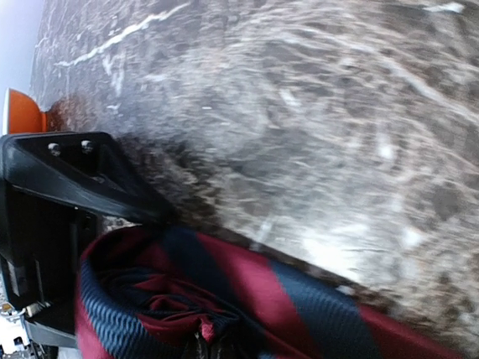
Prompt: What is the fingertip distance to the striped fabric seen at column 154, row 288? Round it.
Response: Distance is 0.03 meters.

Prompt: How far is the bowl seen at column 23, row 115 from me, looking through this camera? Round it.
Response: Maybe 0.29 meters.

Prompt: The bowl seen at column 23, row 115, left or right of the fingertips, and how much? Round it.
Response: That's 0.23 meters to the left.

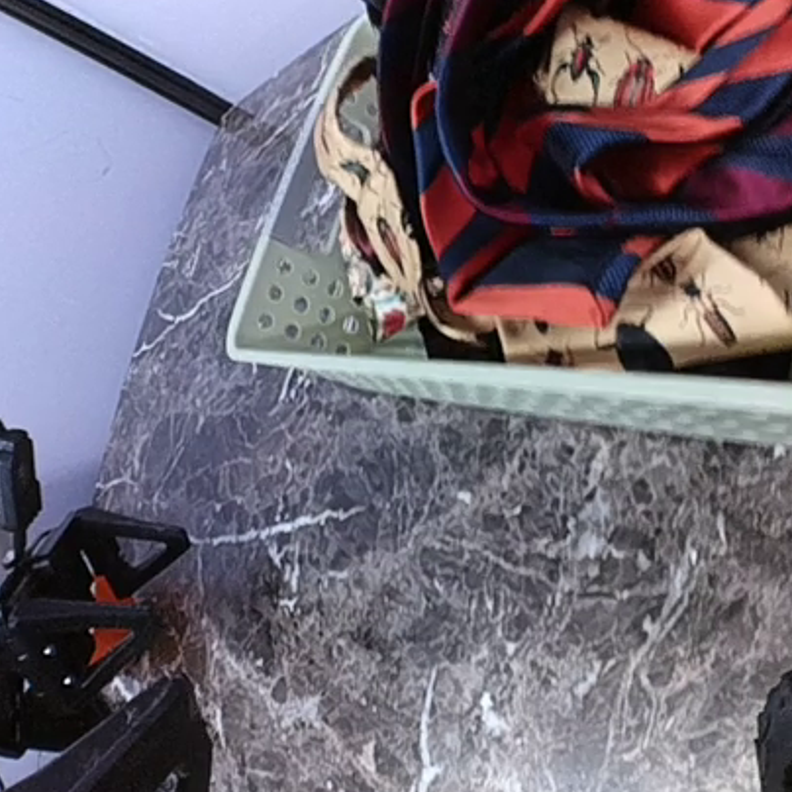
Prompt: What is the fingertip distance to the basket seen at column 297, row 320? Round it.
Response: Distance is 0.27 meters.

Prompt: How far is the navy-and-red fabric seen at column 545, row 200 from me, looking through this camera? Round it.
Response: Maybe 0.21 meters.

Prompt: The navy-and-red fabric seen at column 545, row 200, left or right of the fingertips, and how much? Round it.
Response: That's 0.02 meters to the right.

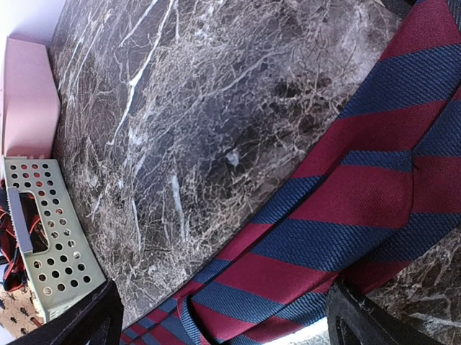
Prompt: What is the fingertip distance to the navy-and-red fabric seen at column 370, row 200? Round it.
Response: Distance is 0.07 meters.

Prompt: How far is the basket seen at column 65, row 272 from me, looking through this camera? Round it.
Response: Maybe 0.20 meters.

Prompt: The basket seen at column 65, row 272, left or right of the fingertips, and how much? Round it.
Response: That's 0.16 meters to the left.

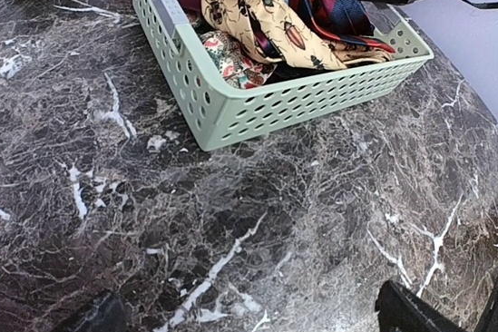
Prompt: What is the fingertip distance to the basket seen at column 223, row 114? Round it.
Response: Distance is 0.12 meters.

